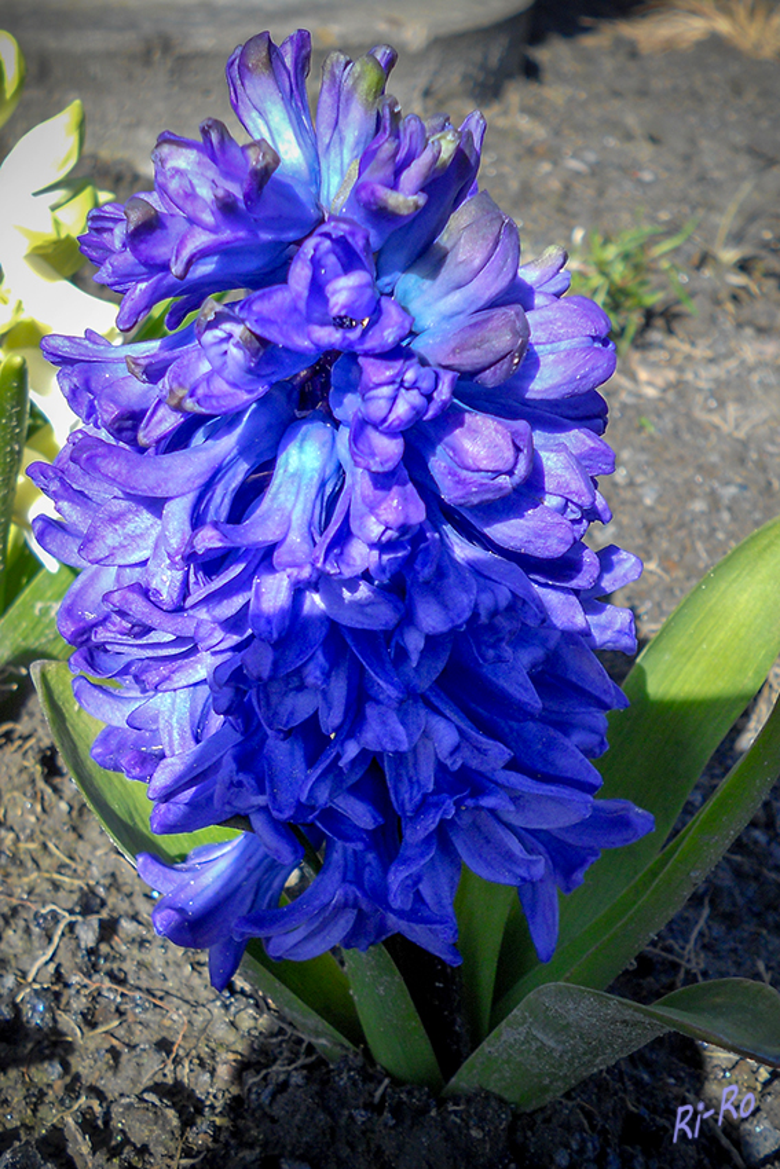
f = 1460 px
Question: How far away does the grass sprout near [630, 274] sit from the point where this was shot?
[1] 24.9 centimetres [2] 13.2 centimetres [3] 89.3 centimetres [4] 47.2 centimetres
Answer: 4

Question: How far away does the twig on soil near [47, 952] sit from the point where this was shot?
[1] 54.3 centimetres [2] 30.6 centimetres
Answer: 2

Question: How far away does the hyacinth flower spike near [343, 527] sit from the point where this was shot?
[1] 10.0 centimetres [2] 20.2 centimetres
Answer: 2

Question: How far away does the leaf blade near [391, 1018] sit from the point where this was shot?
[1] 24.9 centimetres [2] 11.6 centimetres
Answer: 1

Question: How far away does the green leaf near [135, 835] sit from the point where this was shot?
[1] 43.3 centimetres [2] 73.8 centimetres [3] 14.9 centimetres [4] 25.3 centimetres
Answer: 4

